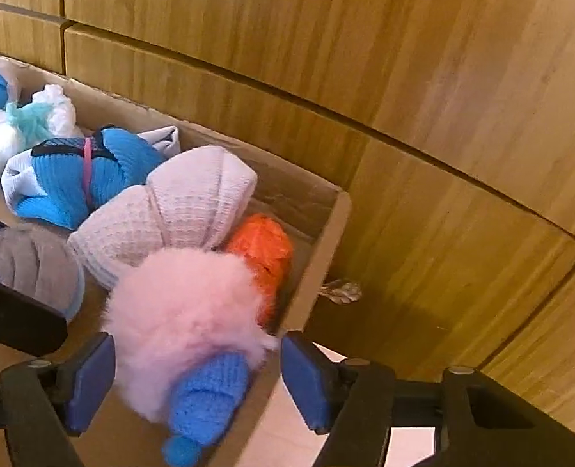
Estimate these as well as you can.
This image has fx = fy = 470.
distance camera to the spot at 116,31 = 22.7 cm.
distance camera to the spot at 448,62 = 18.6 cm.
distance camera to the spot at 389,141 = 22.3 cm.
